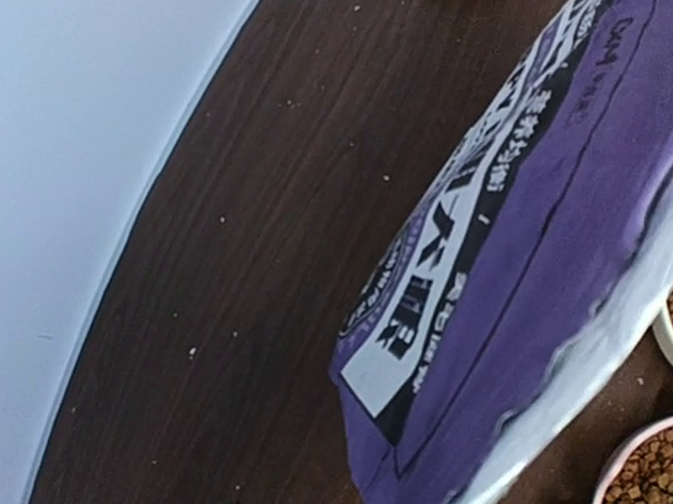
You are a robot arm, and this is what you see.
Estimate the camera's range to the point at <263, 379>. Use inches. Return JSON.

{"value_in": 16.6}

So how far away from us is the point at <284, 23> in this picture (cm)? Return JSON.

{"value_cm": 55.1}

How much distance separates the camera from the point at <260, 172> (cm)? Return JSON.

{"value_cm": 49.3}

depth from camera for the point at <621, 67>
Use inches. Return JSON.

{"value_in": 3.7}

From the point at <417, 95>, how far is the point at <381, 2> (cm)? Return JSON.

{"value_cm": 14.3}

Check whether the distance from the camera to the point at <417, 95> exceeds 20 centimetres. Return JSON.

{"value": true}

